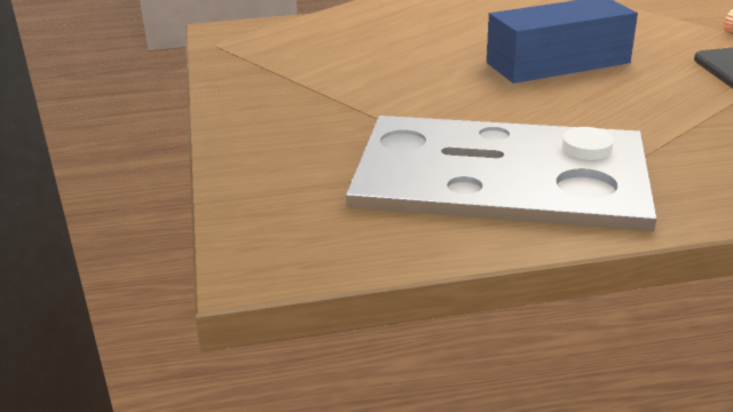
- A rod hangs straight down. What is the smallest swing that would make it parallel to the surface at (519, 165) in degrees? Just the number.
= 90
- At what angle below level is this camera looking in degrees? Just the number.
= 31
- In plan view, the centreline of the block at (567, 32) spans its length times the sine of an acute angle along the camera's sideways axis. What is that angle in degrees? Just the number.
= 71
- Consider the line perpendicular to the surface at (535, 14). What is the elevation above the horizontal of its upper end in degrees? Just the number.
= 90
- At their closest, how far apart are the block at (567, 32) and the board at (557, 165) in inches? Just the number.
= 4.0
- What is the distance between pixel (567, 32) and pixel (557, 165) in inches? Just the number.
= 7.6
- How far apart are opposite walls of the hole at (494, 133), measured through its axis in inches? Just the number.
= 0.9
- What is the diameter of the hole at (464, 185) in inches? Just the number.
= 1.0
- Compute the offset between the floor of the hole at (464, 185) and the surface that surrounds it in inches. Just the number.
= 0.2
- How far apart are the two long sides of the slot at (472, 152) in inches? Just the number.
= 0.5
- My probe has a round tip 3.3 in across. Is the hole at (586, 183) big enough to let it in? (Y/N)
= N
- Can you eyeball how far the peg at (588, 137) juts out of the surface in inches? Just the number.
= 0.3
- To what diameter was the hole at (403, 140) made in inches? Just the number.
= 1.4
